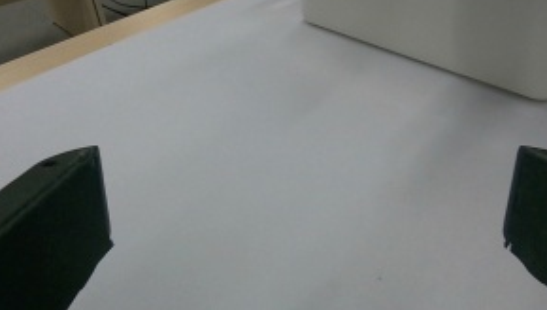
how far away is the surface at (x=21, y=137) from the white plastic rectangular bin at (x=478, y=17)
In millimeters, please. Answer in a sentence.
The segment joining the white plastic rectangular bin at (x=478, y=17) and the surface at (x=21, y=137) has a length of 374 millimeters.
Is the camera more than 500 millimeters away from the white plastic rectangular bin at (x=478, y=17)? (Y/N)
N
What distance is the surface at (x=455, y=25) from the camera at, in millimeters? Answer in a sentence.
By my estimate, the surface at (x=455, y=25) is 337 millimeters from the camera.
